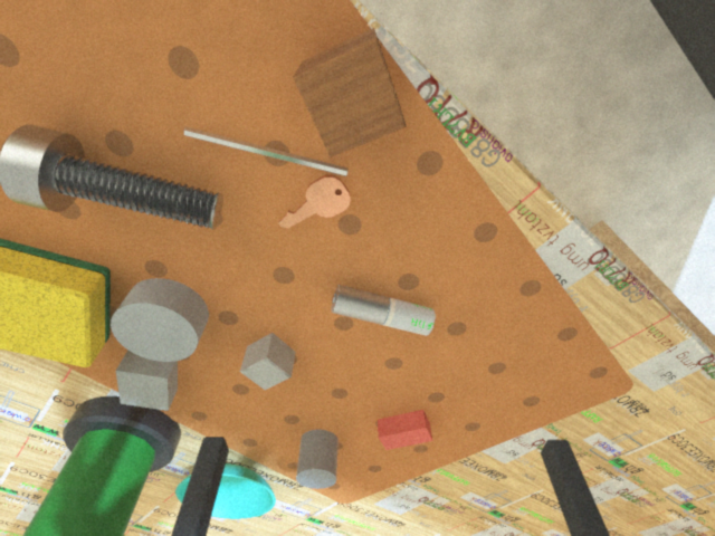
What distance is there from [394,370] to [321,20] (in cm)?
23.4

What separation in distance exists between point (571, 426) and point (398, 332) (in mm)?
200

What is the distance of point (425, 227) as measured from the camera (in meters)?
0.233

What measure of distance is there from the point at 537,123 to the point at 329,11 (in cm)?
77.4

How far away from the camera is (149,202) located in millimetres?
193

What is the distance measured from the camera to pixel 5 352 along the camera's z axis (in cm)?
30.0

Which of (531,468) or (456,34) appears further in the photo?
(456,34)

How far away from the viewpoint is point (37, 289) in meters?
0.225

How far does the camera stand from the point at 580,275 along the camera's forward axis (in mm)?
255

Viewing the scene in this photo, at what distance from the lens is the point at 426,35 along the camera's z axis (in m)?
0.725

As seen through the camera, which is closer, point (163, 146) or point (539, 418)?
point (163, 146)

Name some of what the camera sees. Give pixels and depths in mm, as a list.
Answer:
- battery (382,310): 250 mm
- key (320,201): 219 mm
- cube (350,94): 157 mm
- cylinder (161,319): 245 mm
- bolt (60,173): 186 mm
- block (404,430): 331 mm

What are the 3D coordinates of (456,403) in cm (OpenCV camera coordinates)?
(8.2, 11.3, 33.5)

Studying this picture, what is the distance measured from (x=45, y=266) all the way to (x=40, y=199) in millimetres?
71

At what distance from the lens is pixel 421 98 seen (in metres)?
0.191

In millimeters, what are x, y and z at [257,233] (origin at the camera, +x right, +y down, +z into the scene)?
(-59, -20, 236)

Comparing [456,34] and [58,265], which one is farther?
[456,34]

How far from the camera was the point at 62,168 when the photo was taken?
0.186 m
